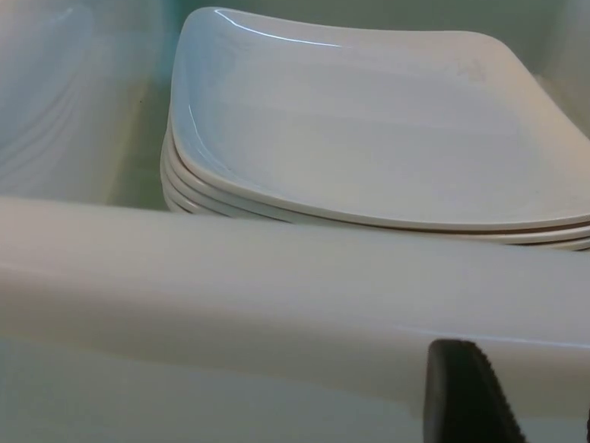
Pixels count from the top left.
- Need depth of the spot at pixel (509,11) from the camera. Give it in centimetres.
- roughly 57.3 centimetres
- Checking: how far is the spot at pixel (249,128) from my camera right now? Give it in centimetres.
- roughly 37.5 centimetres
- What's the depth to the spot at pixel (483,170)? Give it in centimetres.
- roughly 37.0 centimetres
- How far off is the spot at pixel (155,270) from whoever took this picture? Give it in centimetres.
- roughly 12.5 centimetres
